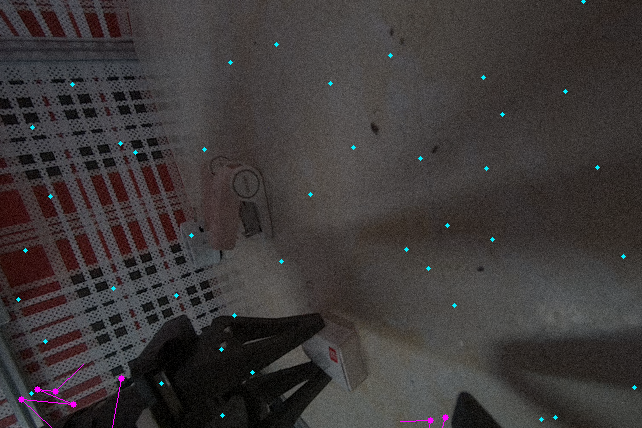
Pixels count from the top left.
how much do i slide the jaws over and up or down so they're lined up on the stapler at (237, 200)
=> In the plane normal to the approach direction, the tool must move to align with the stapler at (237, 200) by 0.083 meters left and 0.019 meters up.
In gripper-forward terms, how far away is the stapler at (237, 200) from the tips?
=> The remaining forward travel before the fingers are even with the stapler at (237, 200) is 0.159 meters.
